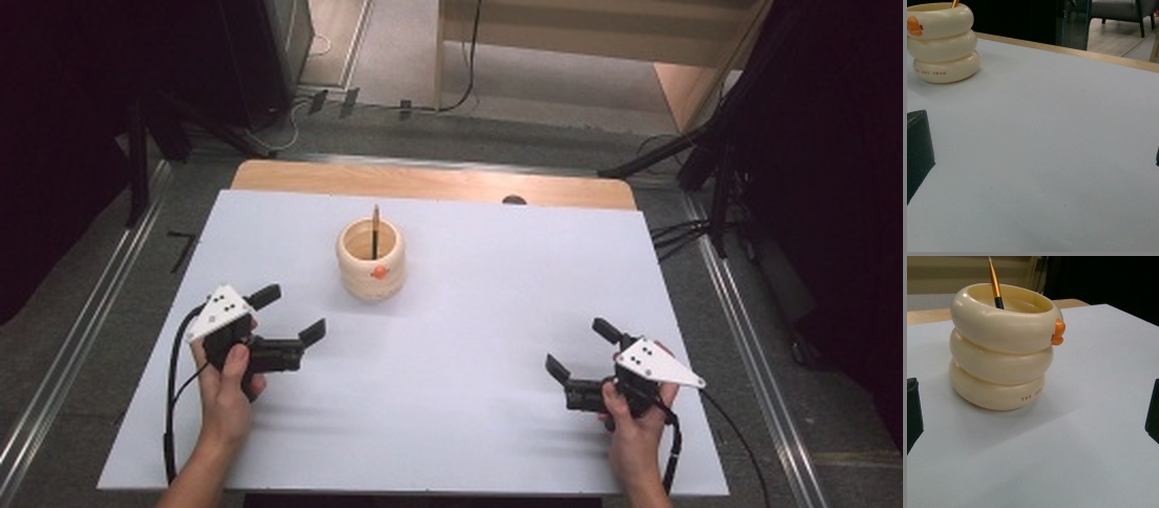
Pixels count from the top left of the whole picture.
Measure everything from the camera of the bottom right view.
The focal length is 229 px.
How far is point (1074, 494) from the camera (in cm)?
17.2
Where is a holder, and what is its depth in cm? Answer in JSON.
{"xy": [1003, 351], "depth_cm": 18.4}
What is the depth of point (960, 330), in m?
0.189
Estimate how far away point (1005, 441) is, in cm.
20.1
